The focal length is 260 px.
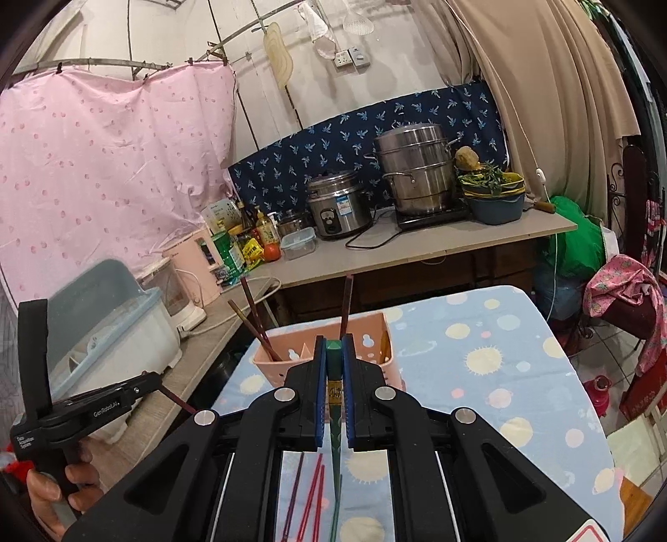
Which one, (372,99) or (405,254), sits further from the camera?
(372,99)

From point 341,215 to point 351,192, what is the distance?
103mm

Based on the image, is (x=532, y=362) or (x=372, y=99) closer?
(x=532, y=362)

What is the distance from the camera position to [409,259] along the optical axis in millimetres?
723

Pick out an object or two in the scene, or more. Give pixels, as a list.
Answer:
- green chopstick (334, 390)

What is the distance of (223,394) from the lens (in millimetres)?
494

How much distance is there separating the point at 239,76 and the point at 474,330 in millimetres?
1654

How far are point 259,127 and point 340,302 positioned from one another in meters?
1.075

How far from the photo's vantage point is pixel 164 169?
34.11 inches

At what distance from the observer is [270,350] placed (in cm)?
36.8

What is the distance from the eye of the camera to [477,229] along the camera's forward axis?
73.9 cm

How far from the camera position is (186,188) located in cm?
101.7

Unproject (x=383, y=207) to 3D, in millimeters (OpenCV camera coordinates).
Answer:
(250, -378, 1284)

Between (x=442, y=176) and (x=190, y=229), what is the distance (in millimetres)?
1057

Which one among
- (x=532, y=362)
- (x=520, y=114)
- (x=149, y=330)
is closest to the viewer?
(x=532, y=362)

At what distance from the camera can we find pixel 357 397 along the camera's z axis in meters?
0.076

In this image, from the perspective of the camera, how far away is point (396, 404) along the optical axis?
6.9 cm

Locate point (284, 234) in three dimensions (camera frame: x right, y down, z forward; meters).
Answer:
(-0.253, -0.230, 1.259)
